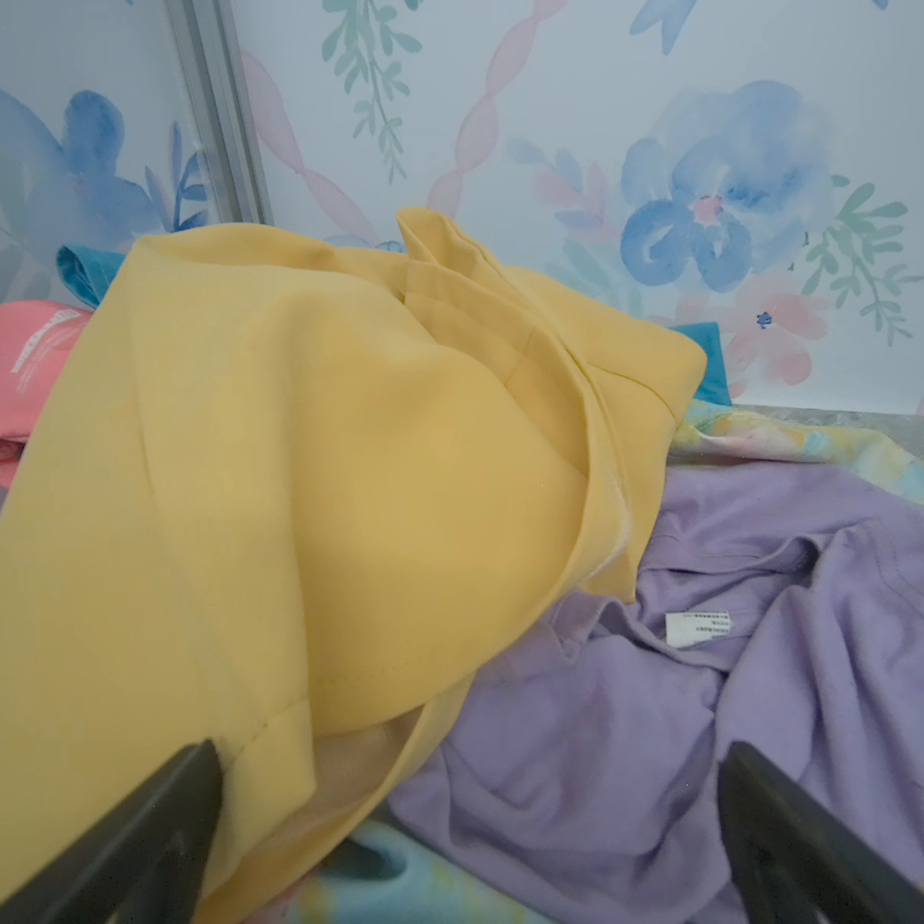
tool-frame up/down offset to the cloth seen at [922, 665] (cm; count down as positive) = 5.5
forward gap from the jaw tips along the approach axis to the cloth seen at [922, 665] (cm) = 7.6
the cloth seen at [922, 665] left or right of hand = right
